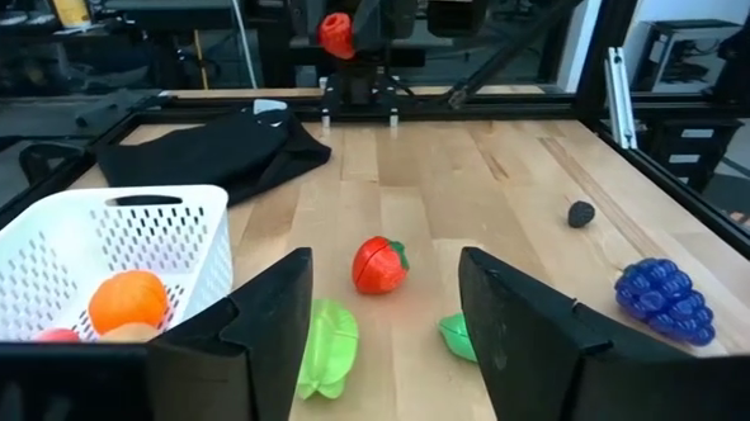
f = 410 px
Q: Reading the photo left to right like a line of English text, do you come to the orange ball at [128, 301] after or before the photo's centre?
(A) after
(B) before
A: (B)
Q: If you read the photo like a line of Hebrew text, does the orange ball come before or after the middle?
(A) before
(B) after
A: (B)
